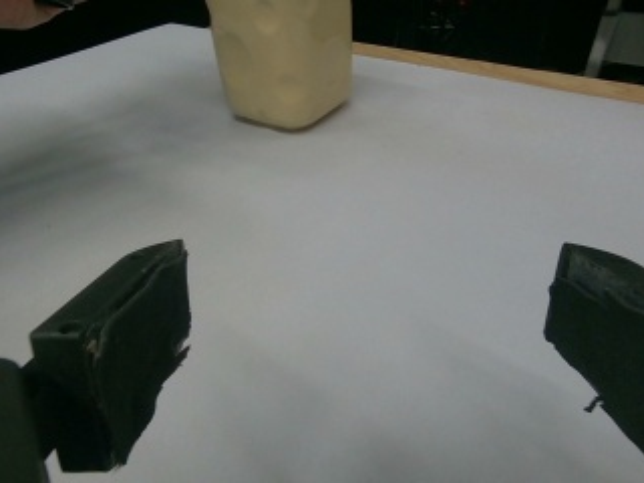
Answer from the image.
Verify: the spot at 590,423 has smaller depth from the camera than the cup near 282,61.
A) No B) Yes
B) Yes
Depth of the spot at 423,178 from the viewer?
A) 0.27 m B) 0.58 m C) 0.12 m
A) 0.27 m
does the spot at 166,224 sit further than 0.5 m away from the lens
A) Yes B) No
B) No
